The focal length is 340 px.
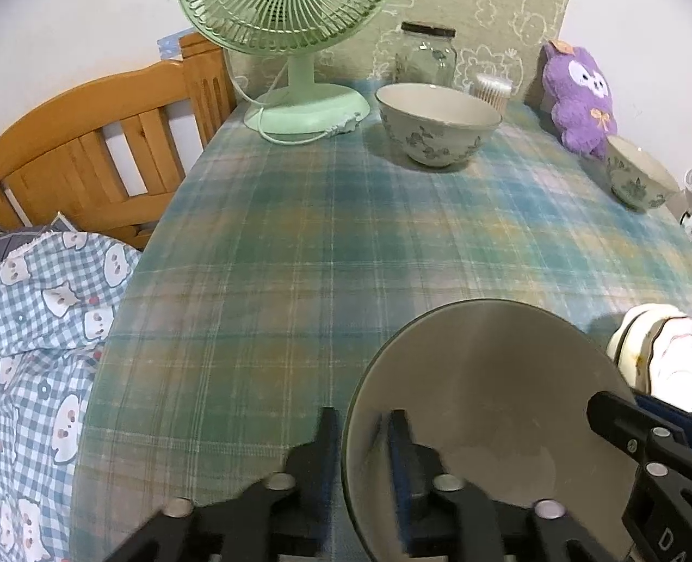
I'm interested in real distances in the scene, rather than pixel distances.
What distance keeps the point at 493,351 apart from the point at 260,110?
1.346ft

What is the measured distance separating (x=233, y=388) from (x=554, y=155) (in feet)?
1.604

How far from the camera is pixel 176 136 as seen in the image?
556 mm

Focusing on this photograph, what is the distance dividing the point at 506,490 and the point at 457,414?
0.156 feet

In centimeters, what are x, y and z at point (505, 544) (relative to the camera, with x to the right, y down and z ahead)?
(3.6, 5.8, 5.2)

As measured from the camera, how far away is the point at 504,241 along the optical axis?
259 millimetres

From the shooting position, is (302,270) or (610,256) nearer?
(302,270)

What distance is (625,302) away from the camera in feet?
0.725

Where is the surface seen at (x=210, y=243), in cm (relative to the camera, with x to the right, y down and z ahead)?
(-10.9, -3.3, 25.6)

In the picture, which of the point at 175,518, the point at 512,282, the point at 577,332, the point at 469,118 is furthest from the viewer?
the point at 469,118

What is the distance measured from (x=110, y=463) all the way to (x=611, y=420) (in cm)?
26.2

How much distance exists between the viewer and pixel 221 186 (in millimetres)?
310

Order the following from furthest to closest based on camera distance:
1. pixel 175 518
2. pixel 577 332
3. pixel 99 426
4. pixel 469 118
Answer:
pixel 469 118 → pixel 99 426 → pixel 577 332 → pixel 175 518

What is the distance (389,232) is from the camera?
261 millimetres

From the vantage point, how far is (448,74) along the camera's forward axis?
1.217ft

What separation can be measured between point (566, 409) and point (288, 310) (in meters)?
0.171

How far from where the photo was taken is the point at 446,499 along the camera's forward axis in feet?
0.205

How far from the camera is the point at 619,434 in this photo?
85 millimetres

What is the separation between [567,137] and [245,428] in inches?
22.25

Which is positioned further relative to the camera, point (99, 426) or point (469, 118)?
point (469, 118)

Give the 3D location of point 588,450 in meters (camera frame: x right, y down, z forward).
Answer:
(0.110, 0.072, 0.107)

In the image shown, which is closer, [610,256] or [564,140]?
[610,256]

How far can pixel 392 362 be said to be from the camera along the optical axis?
114 mm
